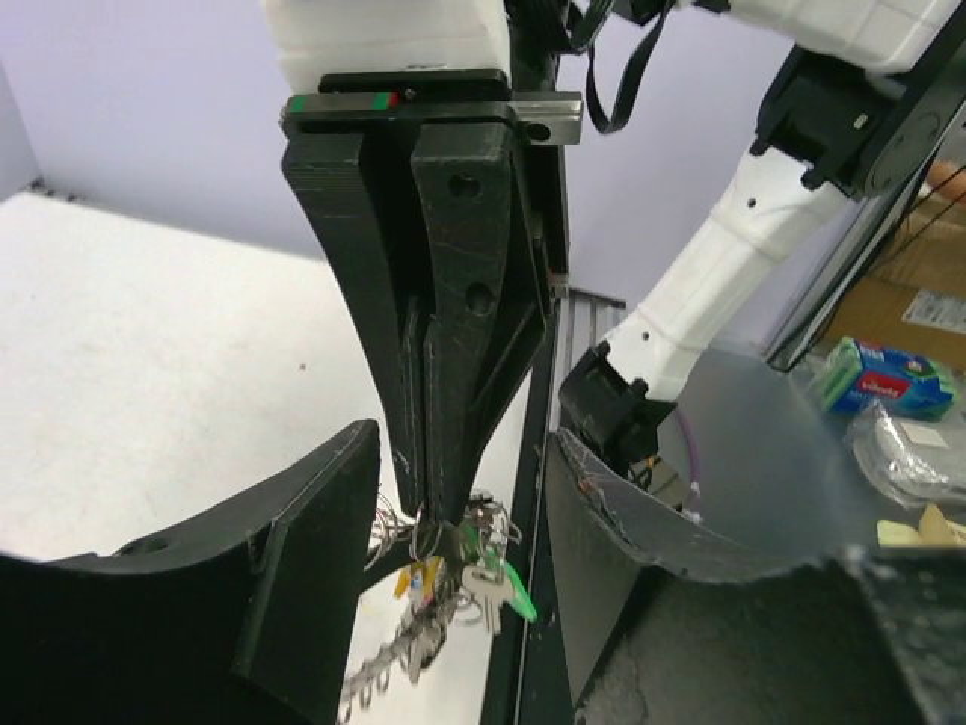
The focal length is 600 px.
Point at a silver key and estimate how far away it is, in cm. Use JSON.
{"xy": [488, 585], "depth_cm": 23.8}
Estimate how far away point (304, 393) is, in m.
0.602
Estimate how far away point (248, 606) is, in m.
0.071
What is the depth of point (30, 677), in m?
0.042
